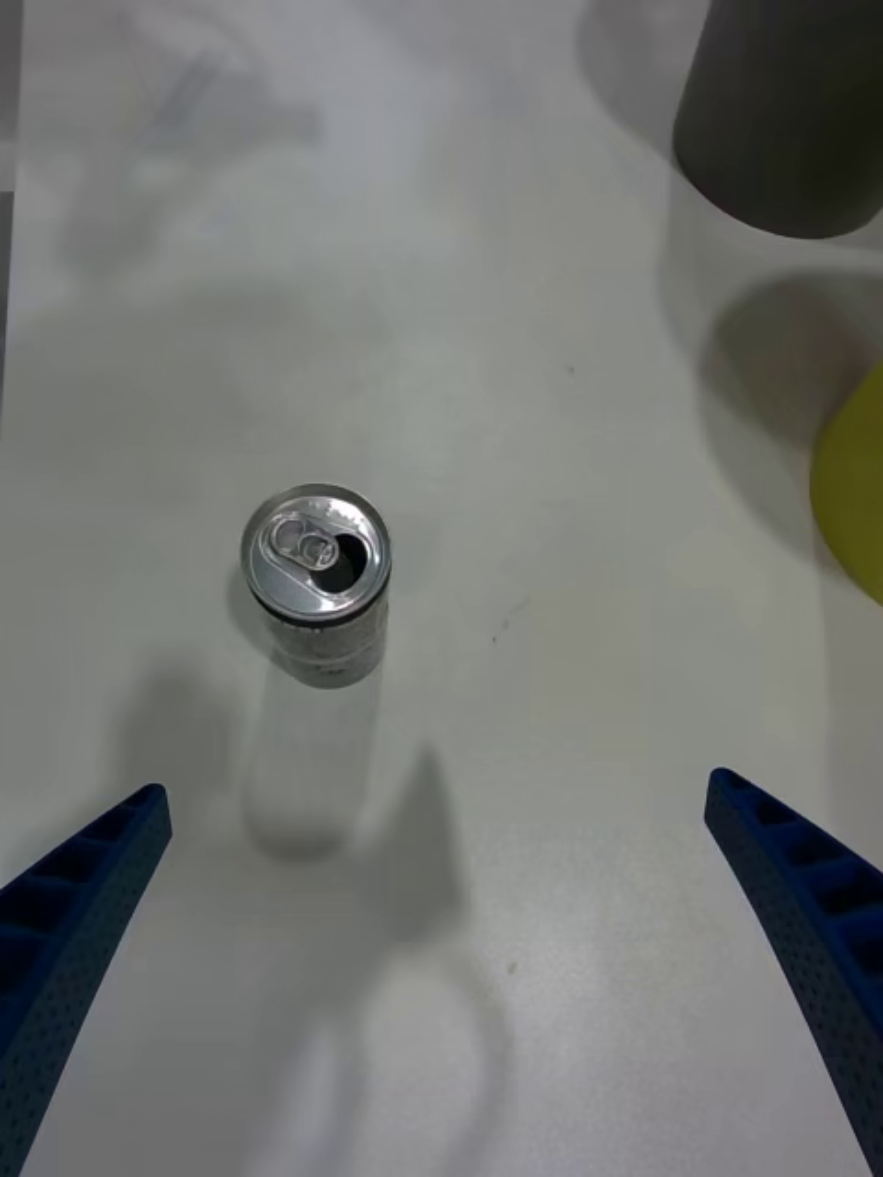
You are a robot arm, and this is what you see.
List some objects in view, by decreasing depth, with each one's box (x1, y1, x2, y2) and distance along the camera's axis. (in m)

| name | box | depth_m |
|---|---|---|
| dark gray cylinder | [673, 0, 883, 237] | 0.414 |
| silver soda can | [241, 484, 392, 688] | 0.245 |

